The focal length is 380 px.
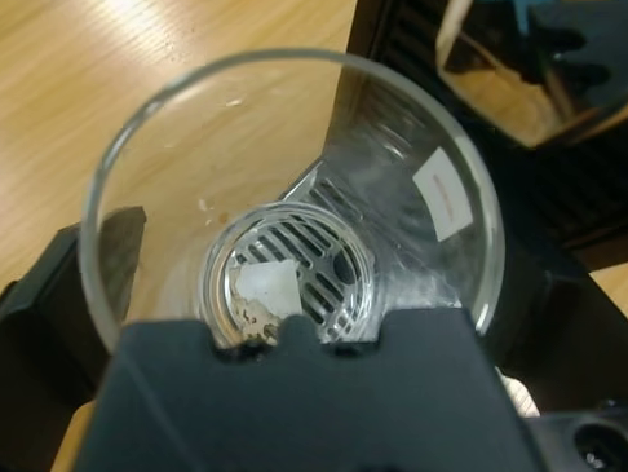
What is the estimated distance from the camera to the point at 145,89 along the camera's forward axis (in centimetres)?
19.2

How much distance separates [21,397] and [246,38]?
0.196 metres

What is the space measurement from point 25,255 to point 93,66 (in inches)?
4.01

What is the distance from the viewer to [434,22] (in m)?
0.078

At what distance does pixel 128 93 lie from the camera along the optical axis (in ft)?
0.623

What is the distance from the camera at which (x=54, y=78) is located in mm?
189

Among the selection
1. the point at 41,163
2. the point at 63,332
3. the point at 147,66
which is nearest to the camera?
the point at 63,332

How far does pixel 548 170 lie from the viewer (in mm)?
85

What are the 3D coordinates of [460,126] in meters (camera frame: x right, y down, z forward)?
(0.034, -0.025, 0.090)

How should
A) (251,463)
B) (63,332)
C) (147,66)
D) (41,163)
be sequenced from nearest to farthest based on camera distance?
1. (251,463)
2. (63,332)
3. (41,163)
4. (147,66)

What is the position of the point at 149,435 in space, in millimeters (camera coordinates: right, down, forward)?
(-19, 23, 43)

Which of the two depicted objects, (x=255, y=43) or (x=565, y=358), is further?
(x=255, y=43)

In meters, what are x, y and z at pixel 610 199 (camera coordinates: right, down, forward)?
(0.059, -0.007, 0.079)

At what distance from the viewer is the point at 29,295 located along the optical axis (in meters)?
0.071

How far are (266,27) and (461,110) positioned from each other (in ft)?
0.522

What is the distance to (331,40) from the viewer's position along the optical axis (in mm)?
211

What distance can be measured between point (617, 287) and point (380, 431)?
19.3 centimetres

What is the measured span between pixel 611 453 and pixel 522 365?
0.039 m

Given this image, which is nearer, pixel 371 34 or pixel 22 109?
pixel 371 34

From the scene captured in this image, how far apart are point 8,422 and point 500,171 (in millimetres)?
113

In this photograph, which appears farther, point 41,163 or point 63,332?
point 41,163

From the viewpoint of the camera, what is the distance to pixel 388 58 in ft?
0.313

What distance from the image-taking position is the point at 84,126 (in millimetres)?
183
